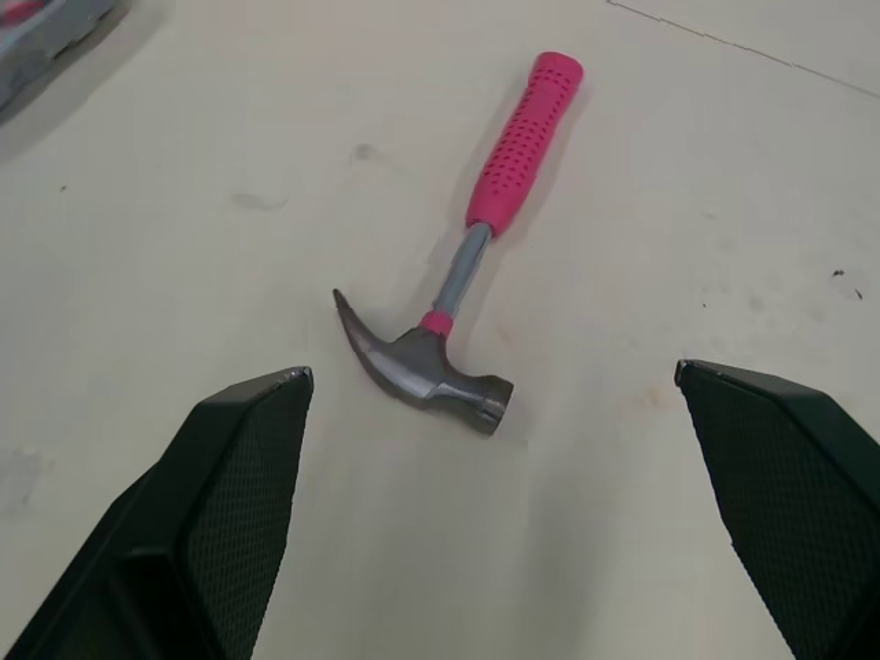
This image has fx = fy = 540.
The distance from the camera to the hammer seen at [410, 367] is 0.192 m.
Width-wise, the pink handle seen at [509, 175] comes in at 0.020 m.
